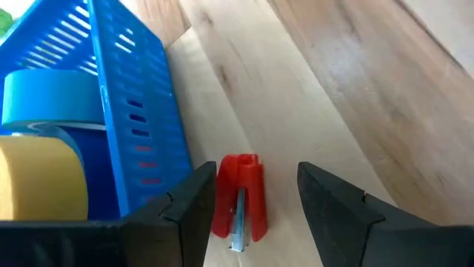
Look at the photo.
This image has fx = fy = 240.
1. Which way, left or right in the camera view, would the small red stapler remover at column 241, row 196 need to slide to close the horizontal gap with the yellow tape roll at column 37, row 182?
Left
2. Which side of the small red stapler remover at column 241, row 196 needs a block so the yellow tape roll at column 37, row 182 can't slide sideways into it, left or right, from the camera's view?
Left
